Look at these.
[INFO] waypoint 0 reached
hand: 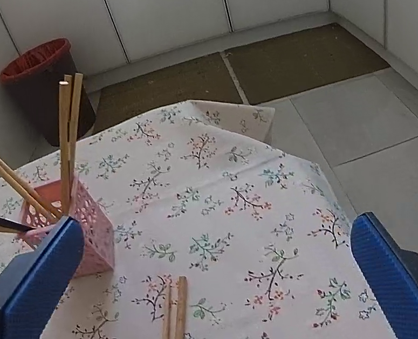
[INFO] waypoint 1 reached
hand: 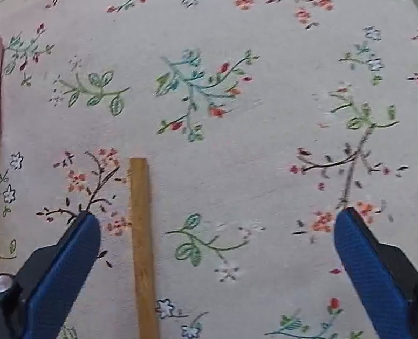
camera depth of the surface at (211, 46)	16 centimetres.
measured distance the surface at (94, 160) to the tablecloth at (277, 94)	9 centimetres.
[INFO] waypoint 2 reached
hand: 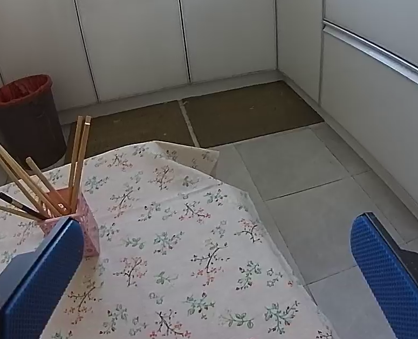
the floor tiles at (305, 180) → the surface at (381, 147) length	26 centimetres.
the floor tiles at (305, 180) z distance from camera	99 centimetres.
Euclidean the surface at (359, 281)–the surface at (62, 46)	128 centimetres.
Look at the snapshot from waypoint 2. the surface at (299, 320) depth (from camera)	40 centimetres.
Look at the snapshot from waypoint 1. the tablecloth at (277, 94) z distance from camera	15 centimetres.
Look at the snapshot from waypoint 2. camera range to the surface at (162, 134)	127 centimetres.
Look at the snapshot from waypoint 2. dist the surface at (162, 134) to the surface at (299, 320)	98 centimetres.
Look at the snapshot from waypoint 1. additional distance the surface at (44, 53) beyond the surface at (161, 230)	2 centimetres.
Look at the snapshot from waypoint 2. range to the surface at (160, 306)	44 centimetres.
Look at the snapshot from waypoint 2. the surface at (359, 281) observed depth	70 centimetres.
